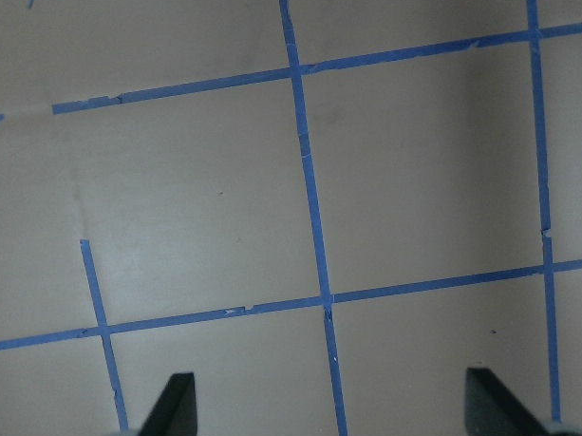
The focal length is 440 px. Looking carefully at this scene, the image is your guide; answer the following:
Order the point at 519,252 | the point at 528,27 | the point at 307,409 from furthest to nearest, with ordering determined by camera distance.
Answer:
the point at 307,409, the point at 519,252, the point at 528,27

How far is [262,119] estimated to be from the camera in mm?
449

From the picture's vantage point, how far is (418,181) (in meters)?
0.46

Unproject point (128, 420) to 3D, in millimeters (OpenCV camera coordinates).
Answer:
(-184, 230, 501)

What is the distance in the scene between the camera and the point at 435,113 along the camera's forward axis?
44.6 cm

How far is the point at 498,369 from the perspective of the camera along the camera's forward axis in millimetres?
485

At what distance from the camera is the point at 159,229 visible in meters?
0.47

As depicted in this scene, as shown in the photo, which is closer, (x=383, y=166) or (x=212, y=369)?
(x=383, y=166)

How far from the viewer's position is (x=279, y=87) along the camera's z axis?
0.45 meters

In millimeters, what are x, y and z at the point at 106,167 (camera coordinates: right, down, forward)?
(-191, -52, 459)

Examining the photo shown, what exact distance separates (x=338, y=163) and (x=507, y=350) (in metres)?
0.28

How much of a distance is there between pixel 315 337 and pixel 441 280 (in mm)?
149

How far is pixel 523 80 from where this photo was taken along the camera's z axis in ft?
1.44

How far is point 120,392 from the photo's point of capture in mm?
496

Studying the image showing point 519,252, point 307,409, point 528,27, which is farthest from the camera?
point 307,409

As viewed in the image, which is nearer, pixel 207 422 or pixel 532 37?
pixel 532 37

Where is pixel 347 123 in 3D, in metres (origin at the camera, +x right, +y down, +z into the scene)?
(0.057, -0.096, 0.449)

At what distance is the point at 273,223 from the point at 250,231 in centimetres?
2.6

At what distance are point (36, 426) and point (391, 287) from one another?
1.421 feet

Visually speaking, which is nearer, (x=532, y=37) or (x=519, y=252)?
(x=532, y=37)

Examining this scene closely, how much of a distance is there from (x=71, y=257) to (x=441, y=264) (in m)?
0.40

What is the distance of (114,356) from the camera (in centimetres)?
49.0

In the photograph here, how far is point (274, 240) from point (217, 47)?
0.667 ft
